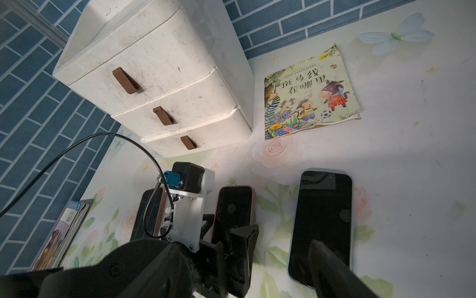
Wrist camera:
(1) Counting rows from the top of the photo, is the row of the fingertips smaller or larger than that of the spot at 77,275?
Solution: smaller
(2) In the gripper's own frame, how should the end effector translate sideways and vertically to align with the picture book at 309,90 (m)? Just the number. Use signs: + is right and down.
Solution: [0.145, -0.042]
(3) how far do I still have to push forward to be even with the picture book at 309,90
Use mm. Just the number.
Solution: 319
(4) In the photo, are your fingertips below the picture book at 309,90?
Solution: yes
